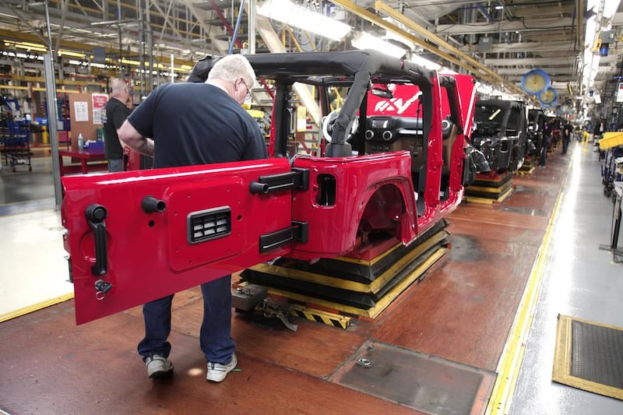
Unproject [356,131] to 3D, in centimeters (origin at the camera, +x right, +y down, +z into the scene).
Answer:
(43, -73, 446)

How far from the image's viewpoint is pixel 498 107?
33.7 ft

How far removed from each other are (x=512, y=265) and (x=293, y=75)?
343 cm

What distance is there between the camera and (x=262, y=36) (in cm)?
781

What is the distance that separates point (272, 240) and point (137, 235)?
84 cm

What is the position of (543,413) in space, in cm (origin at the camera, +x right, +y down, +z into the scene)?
(134, 119, 267)

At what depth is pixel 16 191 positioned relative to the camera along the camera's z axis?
360 inches

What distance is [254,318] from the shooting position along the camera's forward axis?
3.68 meters

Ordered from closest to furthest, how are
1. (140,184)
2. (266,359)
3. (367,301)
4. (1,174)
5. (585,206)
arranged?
1. (140,184)
2. (266,359)
3. (367,301)
4. (585,206)
5. (1,174)

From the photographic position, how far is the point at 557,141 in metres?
27.7

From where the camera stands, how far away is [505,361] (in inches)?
125

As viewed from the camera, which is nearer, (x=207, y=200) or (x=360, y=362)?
(x=207, y=200)

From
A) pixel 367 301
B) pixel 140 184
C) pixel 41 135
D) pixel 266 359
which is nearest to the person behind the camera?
pixel 140 184

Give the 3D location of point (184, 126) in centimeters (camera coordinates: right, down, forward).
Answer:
(-68, -43, 249)

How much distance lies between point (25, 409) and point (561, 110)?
38.7 metres

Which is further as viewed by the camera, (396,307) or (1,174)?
(1,174)

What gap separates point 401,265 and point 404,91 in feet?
9.41

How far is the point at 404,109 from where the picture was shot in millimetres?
6188

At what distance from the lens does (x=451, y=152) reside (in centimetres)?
527

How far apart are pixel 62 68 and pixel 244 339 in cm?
1834

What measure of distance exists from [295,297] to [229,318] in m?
1.19

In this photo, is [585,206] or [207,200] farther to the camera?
[585,206]

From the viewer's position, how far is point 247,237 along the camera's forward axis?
240 cm
